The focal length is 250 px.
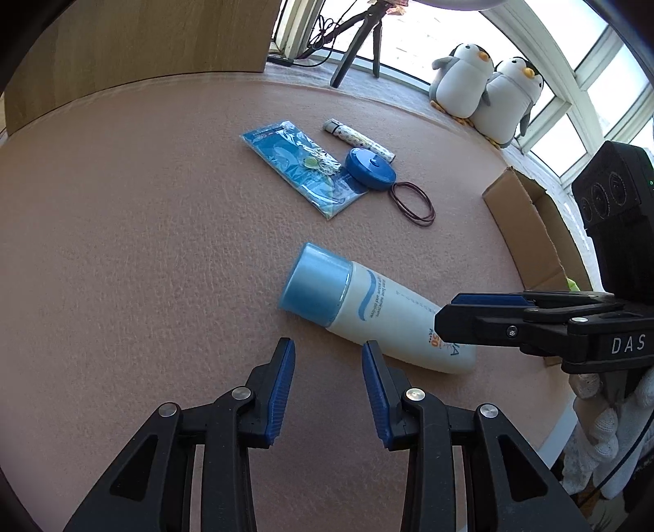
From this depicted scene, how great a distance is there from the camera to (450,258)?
0.21m

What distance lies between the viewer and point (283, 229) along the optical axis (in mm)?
167

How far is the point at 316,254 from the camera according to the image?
132 mm

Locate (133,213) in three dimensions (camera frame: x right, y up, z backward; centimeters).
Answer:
(-13.8, 4.7, -13.4)

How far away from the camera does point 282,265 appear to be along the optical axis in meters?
0.16

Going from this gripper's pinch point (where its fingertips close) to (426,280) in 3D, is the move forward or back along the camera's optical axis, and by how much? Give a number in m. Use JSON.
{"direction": "forward", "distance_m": 0.058}

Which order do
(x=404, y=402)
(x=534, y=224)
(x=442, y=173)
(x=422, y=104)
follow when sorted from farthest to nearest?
(x=422, y=104), (x=442, y=173), (x=534, y=224), (x=404, y=402)

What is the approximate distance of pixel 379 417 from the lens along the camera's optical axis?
79 mm

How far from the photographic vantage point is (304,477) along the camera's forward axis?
10.5cm

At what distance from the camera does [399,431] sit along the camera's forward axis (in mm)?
66

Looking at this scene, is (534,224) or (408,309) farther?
(534,224)

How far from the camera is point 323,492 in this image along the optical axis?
0.338ft

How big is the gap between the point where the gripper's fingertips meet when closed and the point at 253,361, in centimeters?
4.1

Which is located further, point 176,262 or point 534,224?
point 534,224

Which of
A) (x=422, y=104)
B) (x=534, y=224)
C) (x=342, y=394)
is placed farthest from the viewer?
(x=422, y=104)

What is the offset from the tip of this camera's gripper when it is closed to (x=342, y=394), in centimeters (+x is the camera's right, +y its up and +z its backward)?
(0.8, -3.1, -0.2)

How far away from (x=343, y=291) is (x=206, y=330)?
0.255 ft

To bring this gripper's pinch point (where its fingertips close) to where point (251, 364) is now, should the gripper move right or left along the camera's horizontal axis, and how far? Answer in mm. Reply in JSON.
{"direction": "left", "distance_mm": 41}

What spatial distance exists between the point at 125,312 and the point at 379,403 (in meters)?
0.14

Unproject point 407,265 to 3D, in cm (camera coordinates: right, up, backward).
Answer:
(6.1, 1.0, -18.9)

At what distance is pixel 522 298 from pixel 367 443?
0.13 metres

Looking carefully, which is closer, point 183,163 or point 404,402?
point 404,402

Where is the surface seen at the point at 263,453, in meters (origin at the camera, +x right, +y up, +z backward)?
(-0.034, -0.091, -0.106)

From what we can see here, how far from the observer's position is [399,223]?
0.678 ft

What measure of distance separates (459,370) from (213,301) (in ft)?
0.53

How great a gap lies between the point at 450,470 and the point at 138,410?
142 millimetres

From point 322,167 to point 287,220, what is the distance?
0.06 meters
